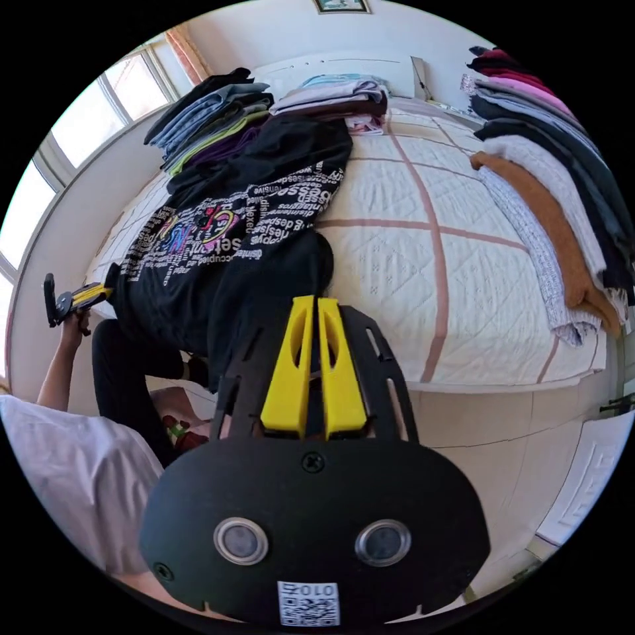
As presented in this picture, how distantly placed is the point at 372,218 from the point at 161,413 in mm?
660

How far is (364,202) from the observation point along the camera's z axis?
0.641 ft

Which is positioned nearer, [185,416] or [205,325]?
[205,325]

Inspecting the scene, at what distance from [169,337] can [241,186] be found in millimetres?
277

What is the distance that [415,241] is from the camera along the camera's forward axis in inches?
6.59

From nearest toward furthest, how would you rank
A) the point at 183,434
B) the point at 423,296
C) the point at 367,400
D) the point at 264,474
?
the point at 264,474 < the point at 367,400 < the point at 423,296 < the point at 183,434

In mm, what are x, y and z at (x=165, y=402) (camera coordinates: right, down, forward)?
(-481, 248, 437)

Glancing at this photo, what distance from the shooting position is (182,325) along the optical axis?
224mm

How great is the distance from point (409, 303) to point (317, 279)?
87mm

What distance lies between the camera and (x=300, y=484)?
0.040 metres

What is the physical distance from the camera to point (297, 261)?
167mm

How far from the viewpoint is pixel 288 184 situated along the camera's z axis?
7.88 inches

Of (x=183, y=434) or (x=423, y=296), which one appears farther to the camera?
(x=183, y=434)

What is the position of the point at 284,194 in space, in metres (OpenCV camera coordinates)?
(-0.041, -0.155, 0.189)

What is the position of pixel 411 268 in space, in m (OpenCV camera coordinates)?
(0.090, -0.054, 0.162)

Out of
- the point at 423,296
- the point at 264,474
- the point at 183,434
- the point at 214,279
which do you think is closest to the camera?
the point at 264,474

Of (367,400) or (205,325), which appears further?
(205,325)

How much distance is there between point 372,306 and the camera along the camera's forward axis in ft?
0.539

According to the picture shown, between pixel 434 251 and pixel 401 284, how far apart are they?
5.6 centimetres

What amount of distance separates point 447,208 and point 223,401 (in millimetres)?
290

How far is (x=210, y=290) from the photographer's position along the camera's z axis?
0.659 feet

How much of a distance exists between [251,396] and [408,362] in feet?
0.505

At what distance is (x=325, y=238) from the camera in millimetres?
184
